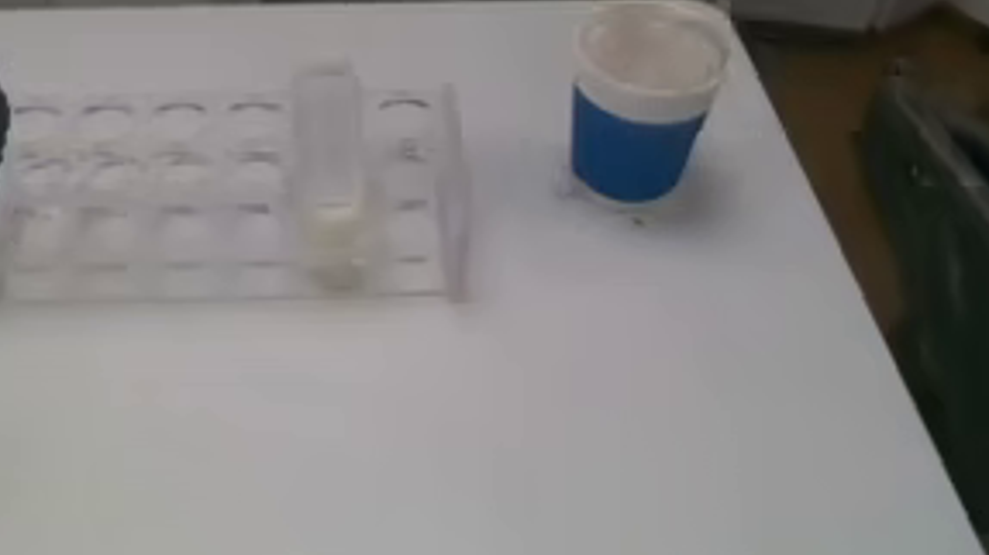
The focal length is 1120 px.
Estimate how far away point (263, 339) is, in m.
0.53
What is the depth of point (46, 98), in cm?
65.1
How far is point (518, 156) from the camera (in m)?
0.62
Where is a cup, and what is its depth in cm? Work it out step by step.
Location: (646, 39)
Edge pixels: (651, 1), (651, 201)
Apparent span = 201 − 1 = 200 px
Actual span ≈ 10.3 cm
Distance from the camera = focal length × actual span / apparent span = 1120 × 10.3 / 200 = 57.7 cm
